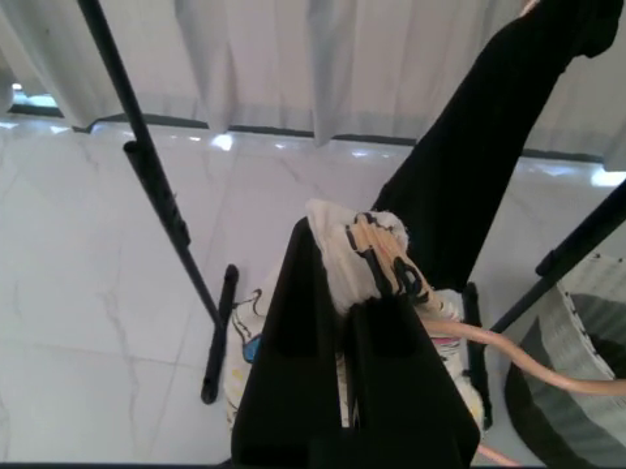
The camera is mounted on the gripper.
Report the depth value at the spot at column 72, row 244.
1.36 m.

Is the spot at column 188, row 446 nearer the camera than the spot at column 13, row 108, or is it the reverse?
It looks like the spot at column 188, row 446 is nearer.

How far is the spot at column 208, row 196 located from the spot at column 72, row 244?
I get 0.48 m.

